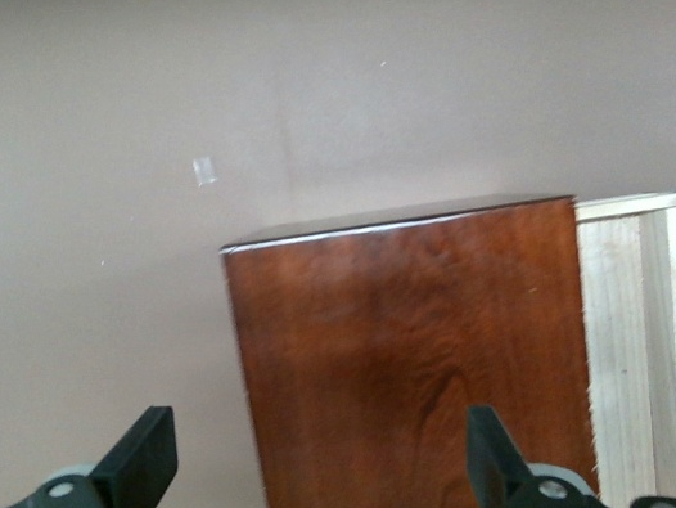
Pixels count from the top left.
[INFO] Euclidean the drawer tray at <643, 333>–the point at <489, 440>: 406 millimetres
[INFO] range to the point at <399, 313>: 363 millimetres
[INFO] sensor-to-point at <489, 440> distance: 127 millimetres
